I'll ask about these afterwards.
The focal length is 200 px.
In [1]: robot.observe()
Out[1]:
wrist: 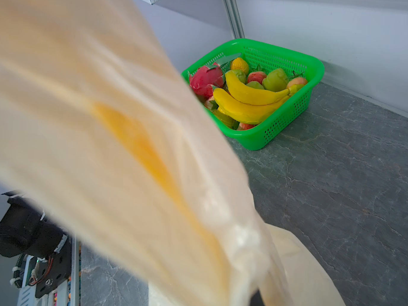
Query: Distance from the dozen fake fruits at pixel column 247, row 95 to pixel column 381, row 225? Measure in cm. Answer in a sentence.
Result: As the crow flies, pixel column 381, row 225 to the dozen fake fruits at pixel column 247, row 95 is 31.0 cm.
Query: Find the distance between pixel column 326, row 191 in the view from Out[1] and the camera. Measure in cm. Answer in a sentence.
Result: From where the picture was taken, pixel column 326, row 191 in the view from Out[1] is about 34.0 cm away.
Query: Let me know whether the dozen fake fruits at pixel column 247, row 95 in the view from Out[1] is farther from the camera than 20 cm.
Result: yep
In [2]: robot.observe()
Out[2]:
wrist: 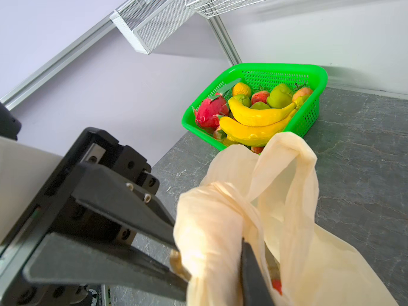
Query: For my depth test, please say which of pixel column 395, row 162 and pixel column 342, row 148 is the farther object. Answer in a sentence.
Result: Between pixel column 395, row 162 and pixel column 342, row 148, the greater distance from the camera belongs to pixel column 342, row 148.
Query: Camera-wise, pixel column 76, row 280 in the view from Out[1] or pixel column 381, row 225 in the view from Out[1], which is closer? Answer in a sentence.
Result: Checking pixel column 76, row 280 in the view from Out[1] against pixel column 381, row 225 in the view from Out[1], the one with less depth is pixel column 381, row 225 in the view from Out[1].
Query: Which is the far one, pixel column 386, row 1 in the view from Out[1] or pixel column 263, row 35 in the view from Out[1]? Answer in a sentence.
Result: Between pixel column 386, row 1 in the view from Out[1] and pixel column 263, row 35 in the view from Out[1], the one lying at greater depth is pixel column 263, row 35 in the view from Out[1].
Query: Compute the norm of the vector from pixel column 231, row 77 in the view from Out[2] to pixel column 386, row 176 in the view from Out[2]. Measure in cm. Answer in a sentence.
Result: The segment joining pixel column 231, row 77 in the view from Out[2] and pixel column 386, row 176 in the view from Out[2] has a length of 48.5 cm.
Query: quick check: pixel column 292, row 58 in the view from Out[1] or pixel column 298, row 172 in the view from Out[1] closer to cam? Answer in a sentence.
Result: Of pixel column 298, row 172 in the view from Out[1] and pixel column 292, row 58 in the view from Out[1], the one nearer the lens is pixel column 298, row 172 in the view from Out[1].
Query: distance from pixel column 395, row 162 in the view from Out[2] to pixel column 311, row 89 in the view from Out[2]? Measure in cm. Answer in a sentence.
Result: Measured in 3D, the distance from pixel column 395, row 162 in the view from Out[2] to pixel column 311, row 89 in the view from Out[2] is 20.1 cm.
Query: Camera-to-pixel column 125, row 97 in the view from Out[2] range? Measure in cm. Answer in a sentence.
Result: From where the picture was taken, pixel column 125, row 97 in the view from Out[2] is about 67.5 cm away.
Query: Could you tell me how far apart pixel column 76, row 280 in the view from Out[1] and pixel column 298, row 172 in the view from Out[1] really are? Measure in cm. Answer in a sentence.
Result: As the crow flies, pixel column 76, row 280 in the view from Out[1] to pixel column 298, row 172 in the view from Out[1] is 50.4 cm.
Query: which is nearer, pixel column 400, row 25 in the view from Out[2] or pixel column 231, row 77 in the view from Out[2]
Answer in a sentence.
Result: In the comparison between pixel column 400, row 25 in the view from Out[2] and pixel column 231, row 77 in the view from Out[2], the closer to the camera is pixel column 400, row 25 in the view from Out[2].
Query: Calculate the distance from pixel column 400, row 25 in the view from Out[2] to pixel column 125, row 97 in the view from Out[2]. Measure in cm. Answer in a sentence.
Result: The distance separating pixel column 400, row 25 in the view from Out[2] and pixel column 125, row 97 in the view from Out[2] is roughly 70.0 cm.
